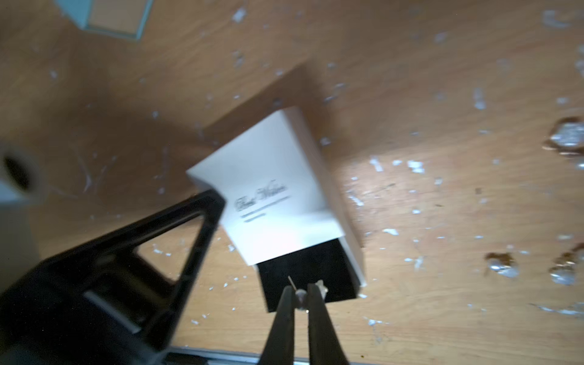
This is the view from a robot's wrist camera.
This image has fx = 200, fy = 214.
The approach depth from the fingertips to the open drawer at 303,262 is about 0.040 m.
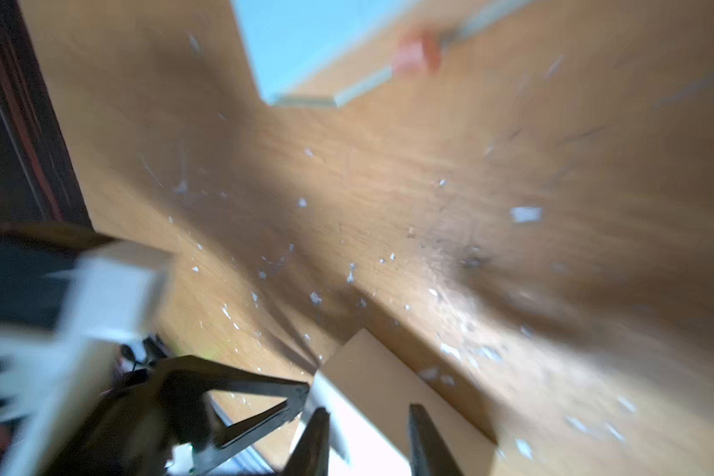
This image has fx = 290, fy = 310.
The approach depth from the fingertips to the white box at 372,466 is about 0.011 m.
